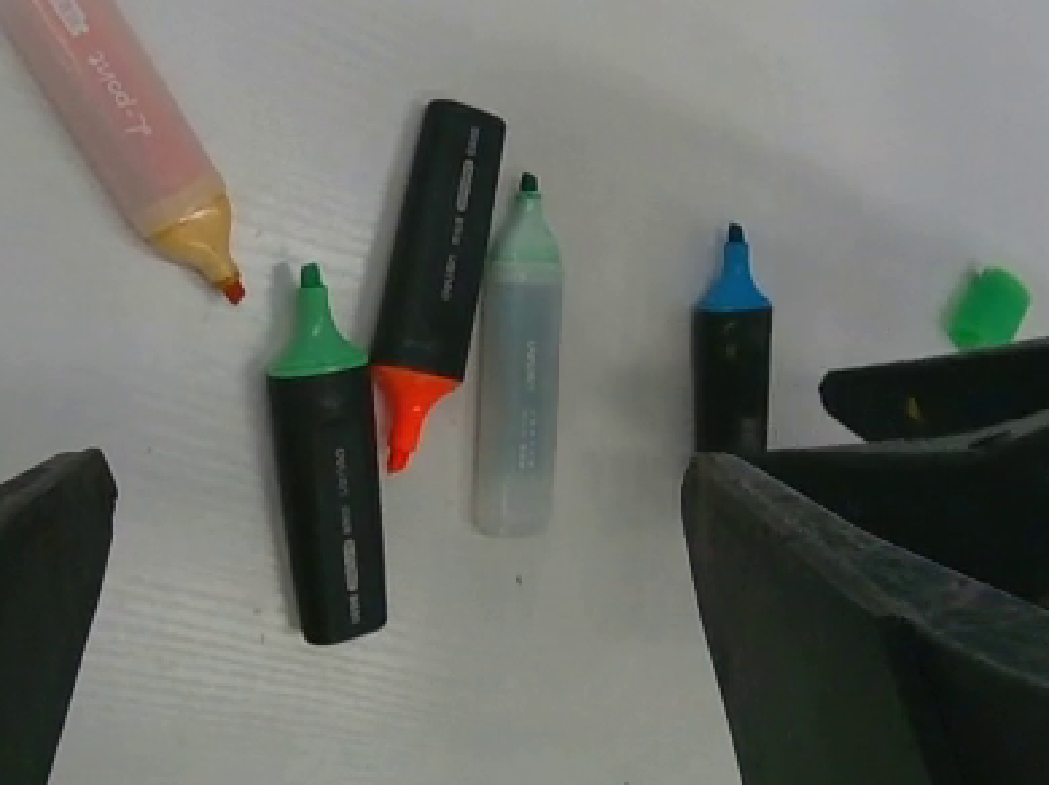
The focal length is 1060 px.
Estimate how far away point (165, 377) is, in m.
0.257
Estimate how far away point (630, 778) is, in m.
0.343
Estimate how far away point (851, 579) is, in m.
0.096
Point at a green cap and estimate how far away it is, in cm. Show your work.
Pixel: (988, 310)
Opposite edges: (958, 298), (1018, 328)
Size in the image = sqrt((1018 - 958)^2 + (328 - 298)^2) = 67 px
Actual size: about 2.5 cm
Depth = focal length * actual size / size in the image = 1060 * 2.5 / 67 = 39.6 cm
